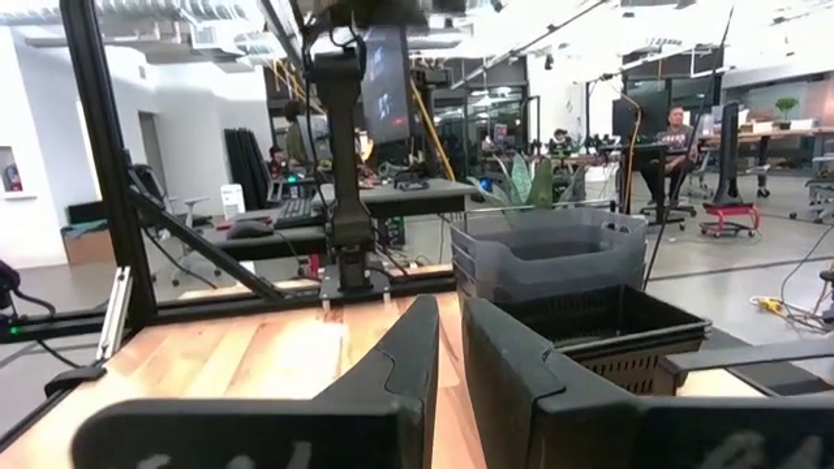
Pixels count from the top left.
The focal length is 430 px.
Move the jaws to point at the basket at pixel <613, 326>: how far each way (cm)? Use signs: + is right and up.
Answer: (+19.9, -18.8)
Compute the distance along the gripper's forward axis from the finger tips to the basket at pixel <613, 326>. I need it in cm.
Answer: 28.6
